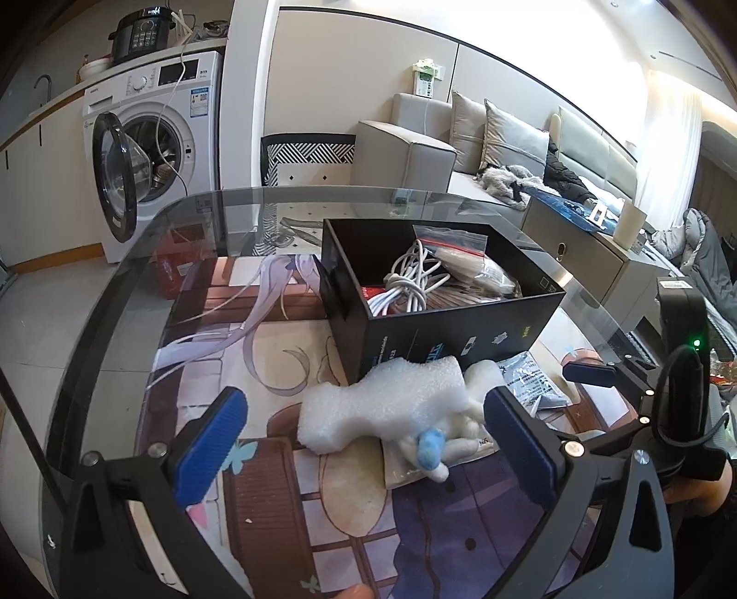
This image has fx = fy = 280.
Depth to point x=296, y=222, please.
15.5 in

Locate a sofa and estimate the distance from the camera (inches).
x=506, y=152, 44.9 in

Which of point x=156, y=438 and the low cabinet at x=585, y=257 is at the front, depth-wise?
Point x=156, y=438

Estimate the distance from the camera to point x=384, y=190.
21.8 in

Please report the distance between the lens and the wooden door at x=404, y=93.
Not in frame

Locate a black box with one point.
x=460, y=332

